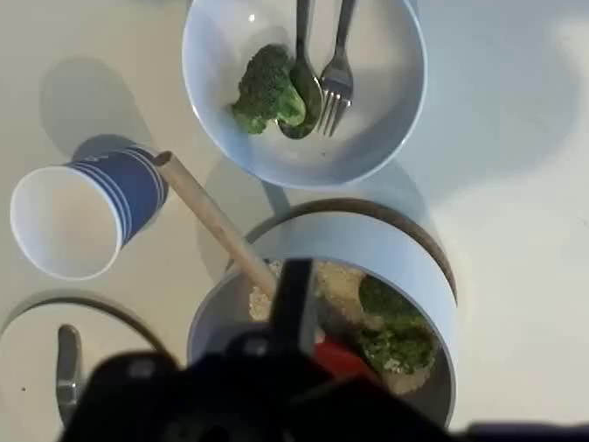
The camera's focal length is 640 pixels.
Edge to edge, how wide is the blue paper cup seen at (86,202)?
A. 115 mm
B. 54 mm
C. 248 mm
Answer: A
i need the depth for the handle seen at (179,178)
A. 533 mm
B. 355 mm
Answer: B
